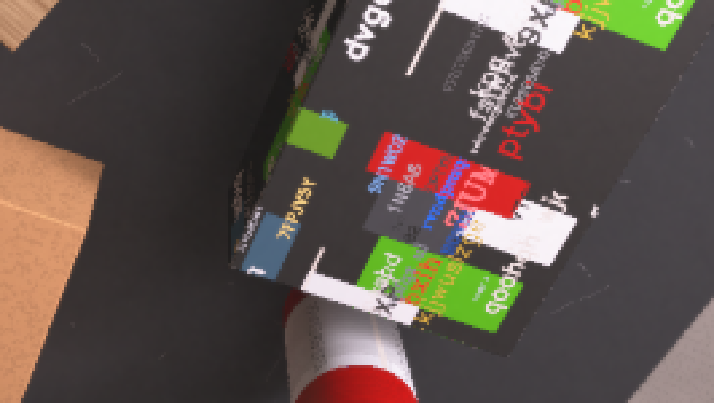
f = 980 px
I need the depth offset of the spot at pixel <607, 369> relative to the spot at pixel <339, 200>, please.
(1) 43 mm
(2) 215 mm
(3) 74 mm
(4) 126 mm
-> (4) 126 mm
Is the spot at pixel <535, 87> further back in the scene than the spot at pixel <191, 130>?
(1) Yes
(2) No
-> (2) No
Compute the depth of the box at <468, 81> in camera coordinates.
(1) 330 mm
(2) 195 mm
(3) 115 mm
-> (1) 330 mm
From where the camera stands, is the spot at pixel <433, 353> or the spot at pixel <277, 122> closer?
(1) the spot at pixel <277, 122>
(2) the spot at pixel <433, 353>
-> (1) the spot at pixel <277, 122>
